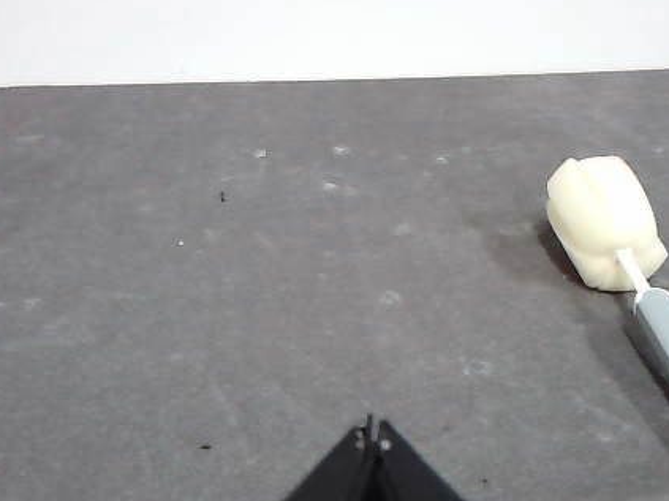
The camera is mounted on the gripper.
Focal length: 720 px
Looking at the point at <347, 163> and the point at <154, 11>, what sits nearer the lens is the point at <347, 163>.
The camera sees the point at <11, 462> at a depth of 28.8 centimetres.
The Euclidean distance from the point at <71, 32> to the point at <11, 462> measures 51.9 centimetres.
